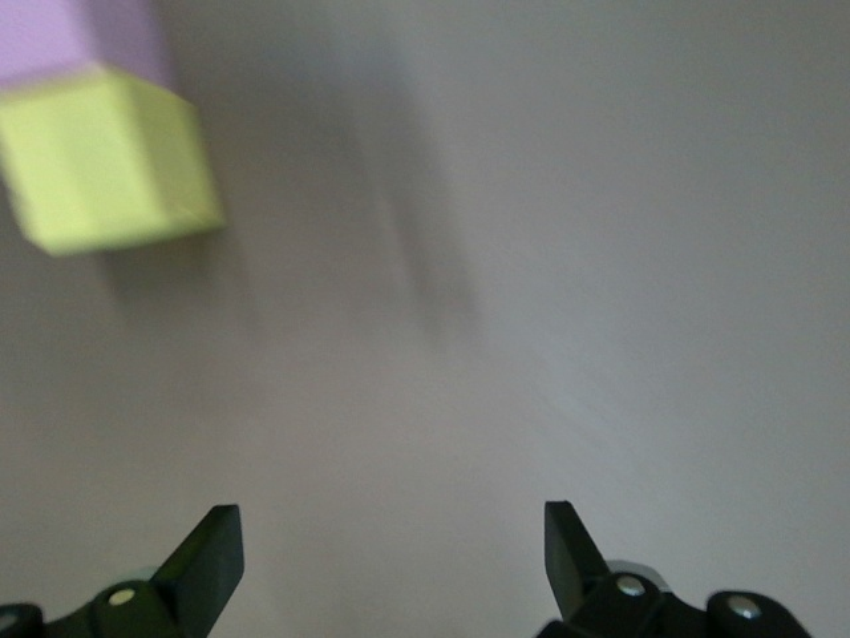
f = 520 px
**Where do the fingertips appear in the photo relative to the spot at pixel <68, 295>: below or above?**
below

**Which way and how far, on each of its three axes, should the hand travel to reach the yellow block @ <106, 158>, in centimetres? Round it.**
12 left / 12 up / 7 forward

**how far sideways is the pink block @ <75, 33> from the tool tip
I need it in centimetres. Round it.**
13 left

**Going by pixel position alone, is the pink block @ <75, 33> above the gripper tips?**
yes

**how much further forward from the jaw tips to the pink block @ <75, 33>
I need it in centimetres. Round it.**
6

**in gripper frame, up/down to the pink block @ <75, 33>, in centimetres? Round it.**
17 up

